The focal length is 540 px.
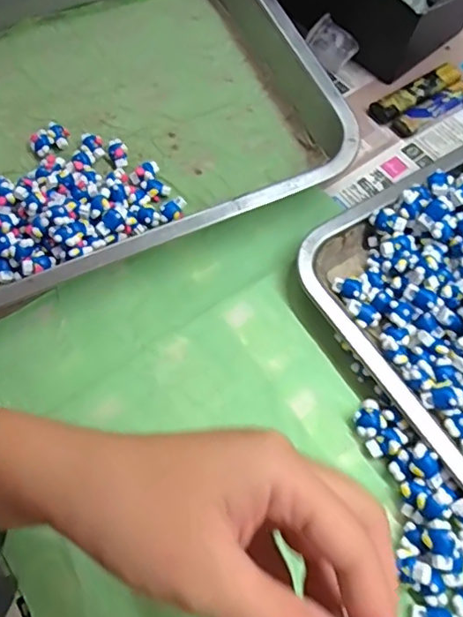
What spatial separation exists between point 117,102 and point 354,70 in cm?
20.2

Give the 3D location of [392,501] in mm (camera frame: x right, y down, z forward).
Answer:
(87, 105, 324)

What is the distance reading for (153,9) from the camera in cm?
44.7

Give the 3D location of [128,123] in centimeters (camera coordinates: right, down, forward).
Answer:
(-8.3, -14.9, 41.4)

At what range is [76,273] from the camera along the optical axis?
328mm

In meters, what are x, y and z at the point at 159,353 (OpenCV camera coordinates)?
(-0.047, 0.028, 0.351)

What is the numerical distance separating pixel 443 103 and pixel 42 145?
31.2 cm

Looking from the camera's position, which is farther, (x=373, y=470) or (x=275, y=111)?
(x=275, y=111)

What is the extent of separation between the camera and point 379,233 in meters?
0.373

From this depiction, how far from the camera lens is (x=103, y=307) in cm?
35.8

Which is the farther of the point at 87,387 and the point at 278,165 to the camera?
the point at 278,165

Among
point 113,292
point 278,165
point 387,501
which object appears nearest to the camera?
point 387,501

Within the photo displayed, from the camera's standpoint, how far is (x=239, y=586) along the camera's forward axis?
0.587 feet

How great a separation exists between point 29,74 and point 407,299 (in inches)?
13.50

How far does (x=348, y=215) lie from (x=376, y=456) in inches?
6.01

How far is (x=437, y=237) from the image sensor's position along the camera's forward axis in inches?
14.18

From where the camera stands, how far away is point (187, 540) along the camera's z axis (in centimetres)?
17.9

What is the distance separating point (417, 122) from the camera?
42.1 centimetres

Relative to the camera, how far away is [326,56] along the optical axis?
43.4 cm

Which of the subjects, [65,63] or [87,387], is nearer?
[87,387]

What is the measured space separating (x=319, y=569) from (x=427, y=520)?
104mm

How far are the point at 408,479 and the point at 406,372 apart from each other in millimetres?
59

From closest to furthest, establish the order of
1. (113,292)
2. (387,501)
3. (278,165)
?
1. (387,501)
2. (113,292)
3. (278,165)
